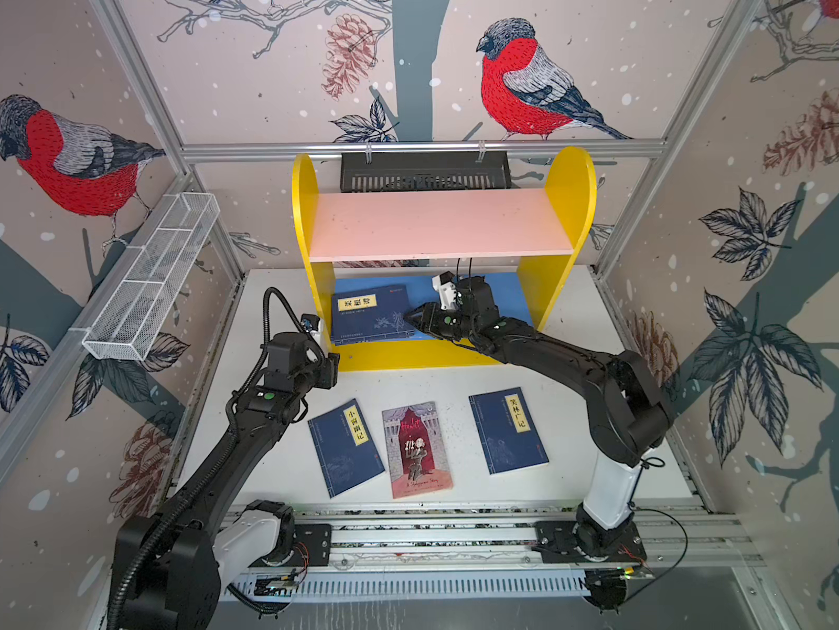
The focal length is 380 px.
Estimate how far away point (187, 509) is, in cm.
42.5
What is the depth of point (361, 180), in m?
0.952
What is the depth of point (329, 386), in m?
0.757
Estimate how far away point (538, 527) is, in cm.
75.9
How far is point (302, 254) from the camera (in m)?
0.684
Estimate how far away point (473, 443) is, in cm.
87.5
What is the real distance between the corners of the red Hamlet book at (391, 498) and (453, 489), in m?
0.133
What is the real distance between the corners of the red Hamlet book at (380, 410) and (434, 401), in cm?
13.2
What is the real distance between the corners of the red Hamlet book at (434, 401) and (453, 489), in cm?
19.2
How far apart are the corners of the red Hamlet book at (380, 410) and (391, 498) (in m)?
0.194
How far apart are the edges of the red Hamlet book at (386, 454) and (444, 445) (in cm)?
13.2
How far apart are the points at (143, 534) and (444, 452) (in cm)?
59.0
